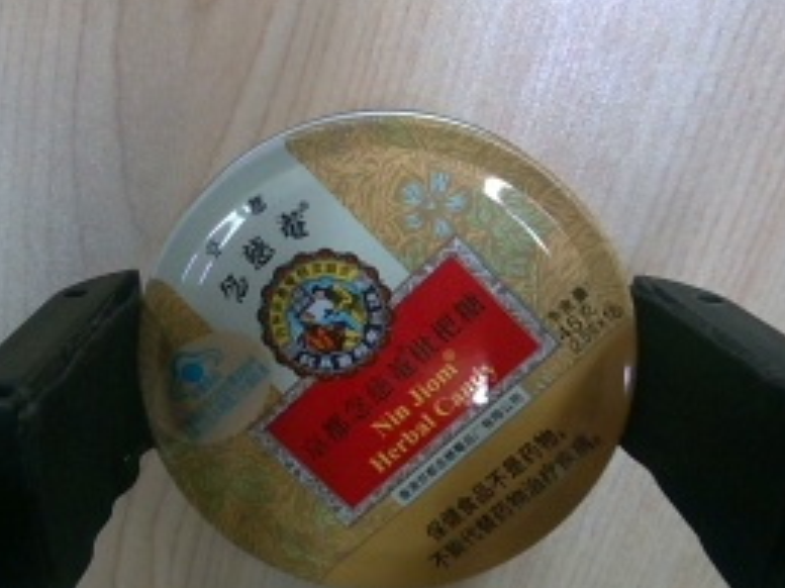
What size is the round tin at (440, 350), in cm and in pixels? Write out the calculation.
True size ~ 6.1 cm
Edge pixels: (140, 350), (634, 350)
Apparent size = 634 - 140 = 494 px
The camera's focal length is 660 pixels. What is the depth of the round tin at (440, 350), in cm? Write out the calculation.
Distance from the camera = focal length * true size / apparent size = 660 * 6.1 / 494 = 8.1 cm
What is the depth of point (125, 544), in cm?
12.7
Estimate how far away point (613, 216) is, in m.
0.11
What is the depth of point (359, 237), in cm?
7.7
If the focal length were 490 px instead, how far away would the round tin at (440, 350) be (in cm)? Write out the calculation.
Distance from the camera = focal length * true size / apparent size = 490 * 6.1 / 494 = 6.1 cm
